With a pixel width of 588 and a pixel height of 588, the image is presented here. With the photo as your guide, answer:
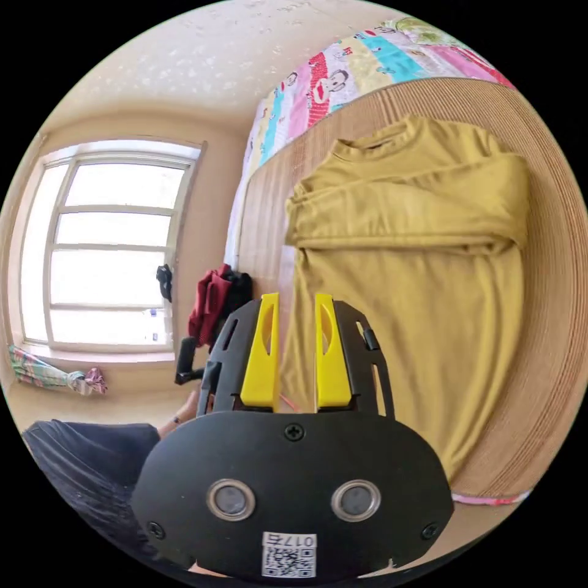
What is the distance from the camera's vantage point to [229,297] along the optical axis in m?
0.656

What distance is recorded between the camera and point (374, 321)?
0.278 metres

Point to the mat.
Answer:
(552, 368)

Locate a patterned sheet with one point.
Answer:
(330, 79)

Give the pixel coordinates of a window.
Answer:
[109,245]
